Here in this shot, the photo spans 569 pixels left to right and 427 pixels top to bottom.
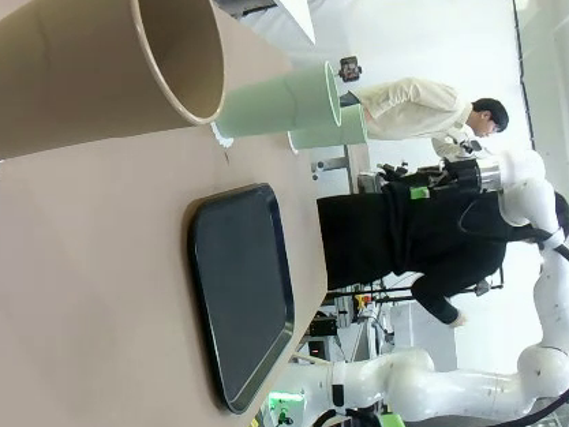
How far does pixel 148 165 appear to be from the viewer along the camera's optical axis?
46.3 centimetres

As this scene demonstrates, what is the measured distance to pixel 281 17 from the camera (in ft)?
11.707

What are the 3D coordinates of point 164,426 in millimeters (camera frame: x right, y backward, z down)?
(-109, -418, 196)

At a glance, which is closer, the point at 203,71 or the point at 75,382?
the point at 203,71

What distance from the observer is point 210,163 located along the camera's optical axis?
0.619m

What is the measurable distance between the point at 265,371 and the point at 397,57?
127.27 inches

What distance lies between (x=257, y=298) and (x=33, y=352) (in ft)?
1.451

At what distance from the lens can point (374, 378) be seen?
107.1 centimetres

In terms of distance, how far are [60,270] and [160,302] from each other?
0.143 metres

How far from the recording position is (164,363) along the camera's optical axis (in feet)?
1.439

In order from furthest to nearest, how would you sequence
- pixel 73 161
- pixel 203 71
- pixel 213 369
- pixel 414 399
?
1. pixel 414 399
2. pixel 213 369
3. pixel 73 161
4. pixel 203 71

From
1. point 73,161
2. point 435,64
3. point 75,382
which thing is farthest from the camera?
point 435,64

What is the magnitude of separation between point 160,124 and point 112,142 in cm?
23.2

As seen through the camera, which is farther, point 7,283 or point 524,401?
point 524,401

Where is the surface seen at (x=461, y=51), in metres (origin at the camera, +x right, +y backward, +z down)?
(1.319, -3.394, -1.212)

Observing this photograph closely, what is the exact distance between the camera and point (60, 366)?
303 millimetres

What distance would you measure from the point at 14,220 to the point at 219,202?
1.045 feet

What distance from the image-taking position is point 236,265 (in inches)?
25.54

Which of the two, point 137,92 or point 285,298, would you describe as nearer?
point 137,92

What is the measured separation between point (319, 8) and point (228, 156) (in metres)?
3.222

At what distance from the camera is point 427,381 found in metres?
0.994

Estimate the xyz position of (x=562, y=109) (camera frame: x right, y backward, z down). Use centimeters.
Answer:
(232.2, -363.6, -89.8)

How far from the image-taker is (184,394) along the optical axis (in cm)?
46.6
